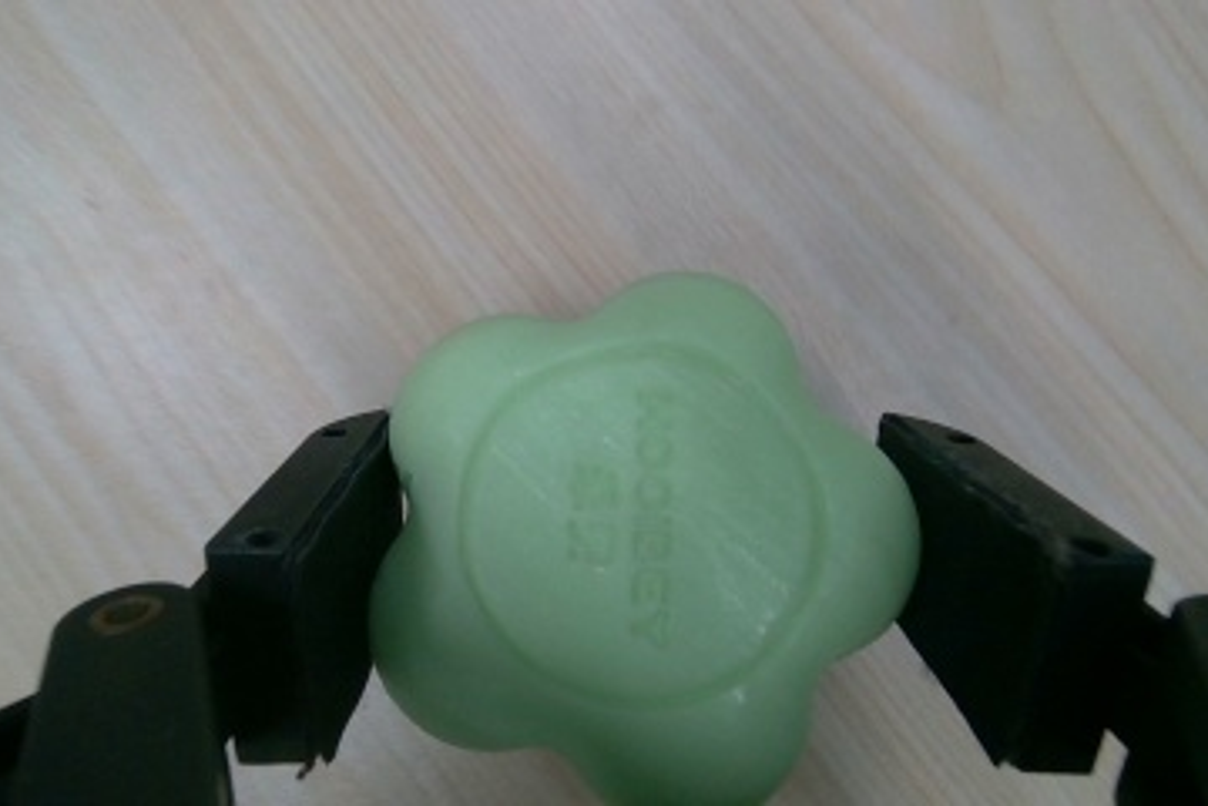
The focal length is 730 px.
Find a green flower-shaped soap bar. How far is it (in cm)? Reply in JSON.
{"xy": [656, 552], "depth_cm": 7.0}
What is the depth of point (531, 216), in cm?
13.2
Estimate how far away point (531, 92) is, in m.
0.13
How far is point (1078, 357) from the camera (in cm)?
13.3
